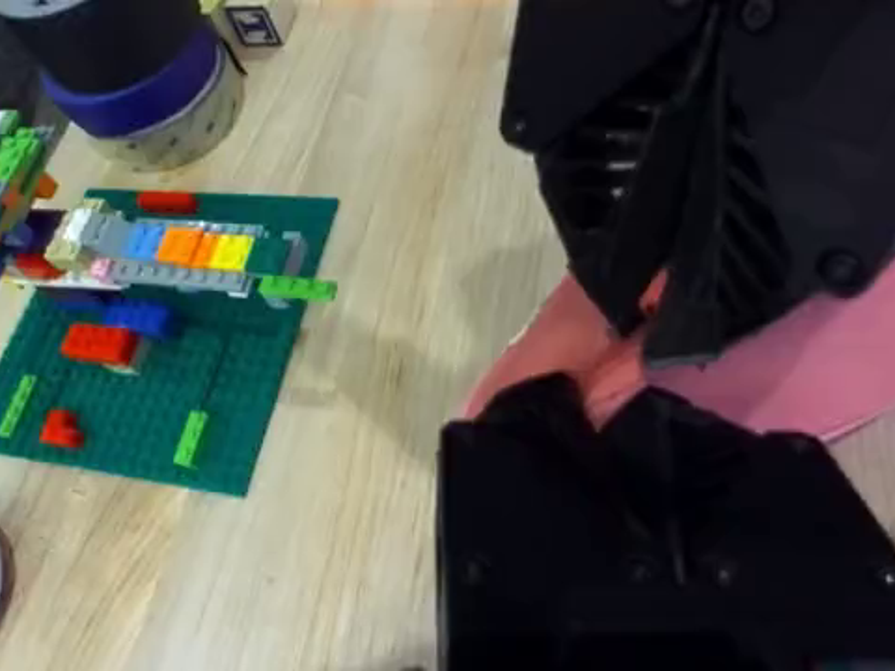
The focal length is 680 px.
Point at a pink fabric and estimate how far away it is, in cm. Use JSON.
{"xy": [839, 362], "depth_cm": 20.1}
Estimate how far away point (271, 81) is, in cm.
41.5
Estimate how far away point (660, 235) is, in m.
0.164
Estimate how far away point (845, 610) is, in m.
0.104
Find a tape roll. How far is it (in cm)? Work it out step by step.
Pixel: (135, 109)
Edge pixels: (62, 110), (214, 67)
Size in the image = √((214 − 62)² + (110 − 67)²) = 158 px
Real size ≈ 8.6 cm
Distance = focal length × real size ÷ size in the image = 680 × 8.6 ÷ 158 = 37.0 cm
